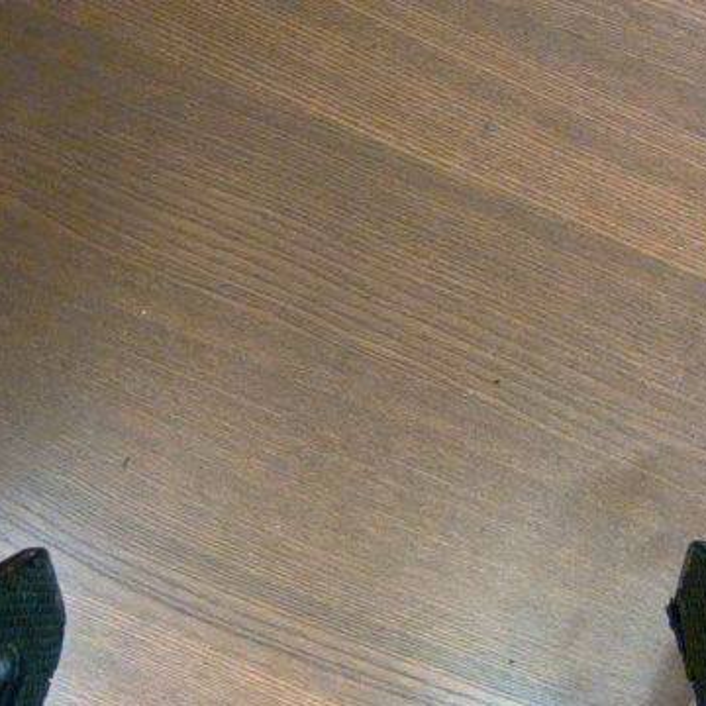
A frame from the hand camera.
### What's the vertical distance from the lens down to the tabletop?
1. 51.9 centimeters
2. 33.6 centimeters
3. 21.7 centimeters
2.

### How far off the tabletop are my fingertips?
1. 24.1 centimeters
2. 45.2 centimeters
1.

